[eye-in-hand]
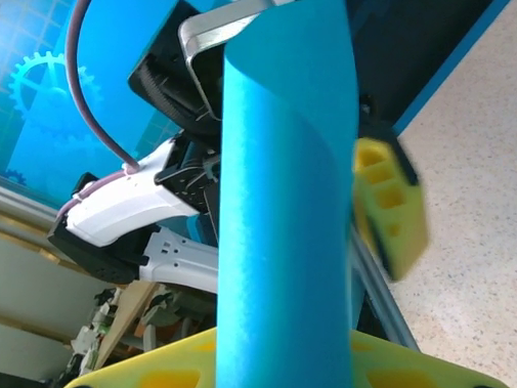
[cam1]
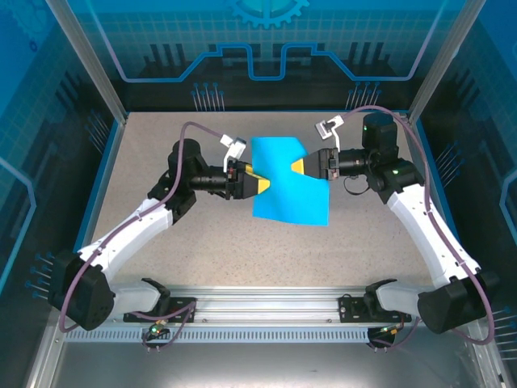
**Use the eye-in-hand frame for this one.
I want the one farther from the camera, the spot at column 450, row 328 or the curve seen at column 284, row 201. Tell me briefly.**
The spot at column 450, row 328 is the more distant one.

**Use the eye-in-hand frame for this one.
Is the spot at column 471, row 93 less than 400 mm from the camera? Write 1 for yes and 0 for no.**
0

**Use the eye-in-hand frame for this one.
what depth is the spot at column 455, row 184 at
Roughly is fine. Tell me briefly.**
The camera is 570 mm from the spot at column 455, row 184.

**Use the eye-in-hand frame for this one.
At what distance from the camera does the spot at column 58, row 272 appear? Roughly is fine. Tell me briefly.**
Depth: 2624 mm.

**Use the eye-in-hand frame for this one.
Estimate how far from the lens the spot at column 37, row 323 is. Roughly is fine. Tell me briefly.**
Depth: 2689 mm.

